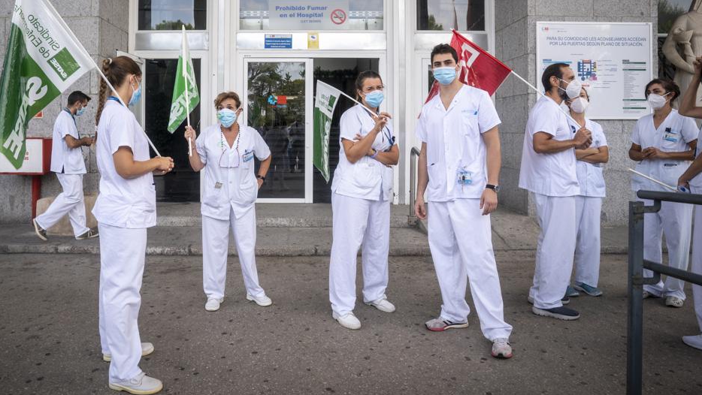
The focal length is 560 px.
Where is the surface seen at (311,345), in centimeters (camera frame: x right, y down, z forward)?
(-28, 102, 390)

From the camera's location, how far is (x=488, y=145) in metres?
4.01

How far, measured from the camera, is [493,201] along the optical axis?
12.8 feet

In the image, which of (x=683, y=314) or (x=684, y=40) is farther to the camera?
(x=684, y=40)

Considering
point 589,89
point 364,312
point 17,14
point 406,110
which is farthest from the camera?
point 406,110

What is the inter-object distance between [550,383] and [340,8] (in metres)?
8.35

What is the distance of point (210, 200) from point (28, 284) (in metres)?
2.25

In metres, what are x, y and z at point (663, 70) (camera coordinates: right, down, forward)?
(5.17, -2.12, 9.70)

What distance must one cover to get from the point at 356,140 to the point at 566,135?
174 centimetres

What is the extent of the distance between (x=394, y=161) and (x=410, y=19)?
654cm

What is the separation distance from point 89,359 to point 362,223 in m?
2.17

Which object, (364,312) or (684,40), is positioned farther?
(684,40)

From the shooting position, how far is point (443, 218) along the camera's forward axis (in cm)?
408

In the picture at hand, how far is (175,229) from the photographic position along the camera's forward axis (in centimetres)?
810

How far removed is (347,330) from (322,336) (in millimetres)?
237

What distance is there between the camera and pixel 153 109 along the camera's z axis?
1007 centimetres

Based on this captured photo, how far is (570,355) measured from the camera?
12.6 ft

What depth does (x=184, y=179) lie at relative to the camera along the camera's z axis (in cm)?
1022

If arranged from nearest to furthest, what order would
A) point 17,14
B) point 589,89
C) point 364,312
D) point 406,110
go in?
point 17,14
point 364,312
point 589,89
point 406,110

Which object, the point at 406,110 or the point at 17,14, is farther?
the point at 406,110

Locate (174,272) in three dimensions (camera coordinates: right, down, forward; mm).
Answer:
(-1911, 819, 6021)

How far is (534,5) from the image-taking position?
28.8 feet

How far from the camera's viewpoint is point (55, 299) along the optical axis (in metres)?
4.92
